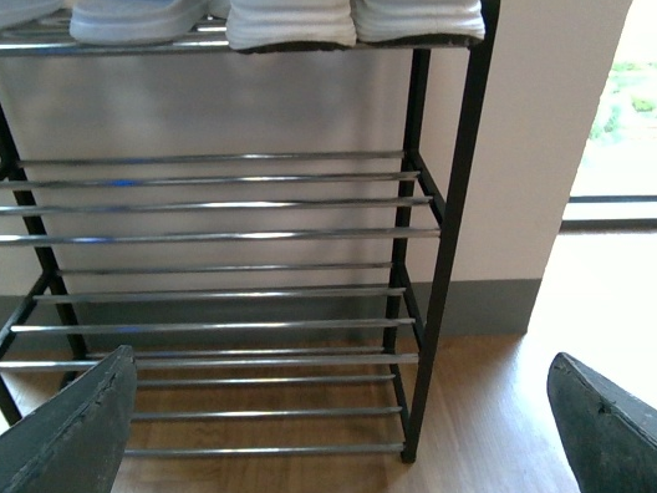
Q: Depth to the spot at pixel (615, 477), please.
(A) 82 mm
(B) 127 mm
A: A
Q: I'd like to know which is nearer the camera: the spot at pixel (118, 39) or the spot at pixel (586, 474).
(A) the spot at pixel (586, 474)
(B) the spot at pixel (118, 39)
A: A
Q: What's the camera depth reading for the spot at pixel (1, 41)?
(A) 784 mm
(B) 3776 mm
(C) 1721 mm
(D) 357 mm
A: D
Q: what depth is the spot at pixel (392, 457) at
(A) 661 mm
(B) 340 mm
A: A
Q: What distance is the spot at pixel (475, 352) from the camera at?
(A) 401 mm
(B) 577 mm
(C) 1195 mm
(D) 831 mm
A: D
